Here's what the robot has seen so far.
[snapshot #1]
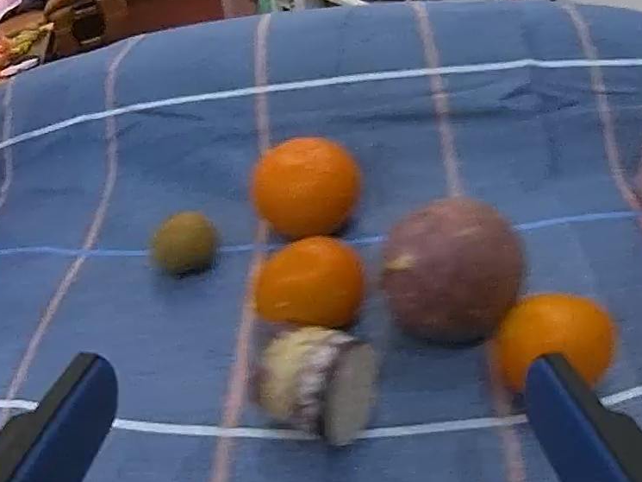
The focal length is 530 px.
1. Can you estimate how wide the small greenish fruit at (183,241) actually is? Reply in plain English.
The span of the small greenish fruit at (183,241) from edge to edge is 3.1 cm.
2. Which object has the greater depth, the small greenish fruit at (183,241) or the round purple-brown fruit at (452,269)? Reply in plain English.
Seen from the camera, of the small greenish fruit at (183,241) and the round purple-brown fruit at (452,269) the further one is the small greenish fruit.
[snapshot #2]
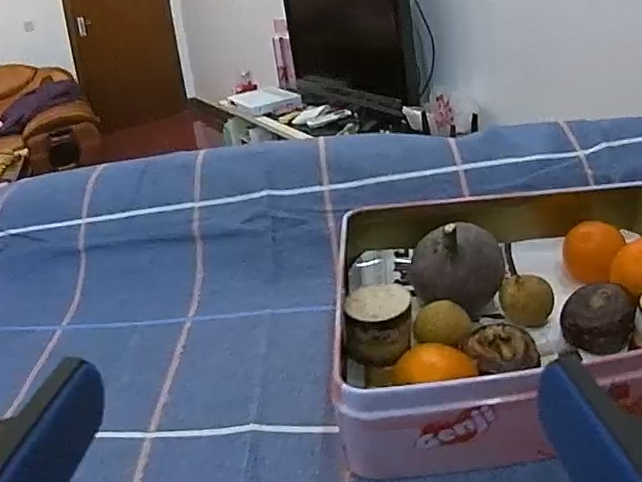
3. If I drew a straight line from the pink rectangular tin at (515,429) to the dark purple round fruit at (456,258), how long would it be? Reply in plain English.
In the real scene, the pink rectangular tin at (515,429) and the dark purple round fruit at (456,258) are separated by 9.9 cm, point to point.
